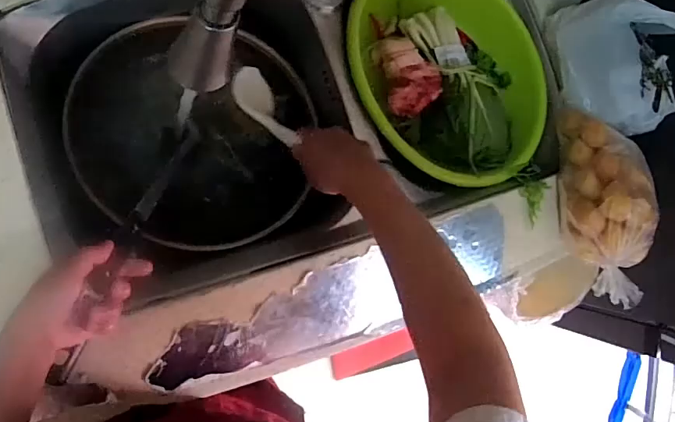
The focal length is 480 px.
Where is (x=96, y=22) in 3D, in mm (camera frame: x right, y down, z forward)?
(-289, -254, 534)

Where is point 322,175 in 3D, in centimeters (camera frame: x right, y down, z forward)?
(-1.5, -3.6, 50.1)

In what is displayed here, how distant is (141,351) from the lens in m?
0.452

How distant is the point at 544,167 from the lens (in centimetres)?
66.7

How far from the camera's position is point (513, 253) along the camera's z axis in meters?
0.609

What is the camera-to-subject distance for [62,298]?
0.353 m

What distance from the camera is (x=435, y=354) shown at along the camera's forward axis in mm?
376

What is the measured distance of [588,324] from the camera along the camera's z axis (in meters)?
0.818

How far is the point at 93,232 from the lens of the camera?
48.4 cm

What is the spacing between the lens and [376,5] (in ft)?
2.108

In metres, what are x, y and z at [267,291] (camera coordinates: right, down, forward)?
(-0.073, 0.085, 0.500)

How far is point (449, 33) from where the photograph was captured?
64.6 centimetres
